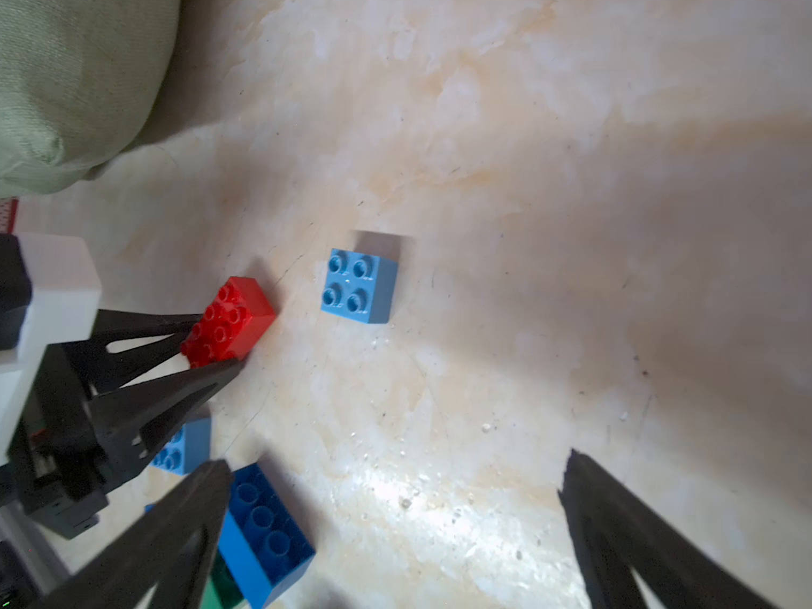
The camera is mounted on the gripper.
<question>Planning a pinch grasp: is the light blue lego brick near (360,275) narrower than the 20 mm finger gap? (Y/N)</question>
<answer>N</answer>
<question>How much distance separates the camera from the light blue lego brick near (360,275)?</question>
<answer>184 mm</answer>
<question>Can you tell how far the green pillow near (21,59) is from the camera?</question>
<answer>193 mm</answer>
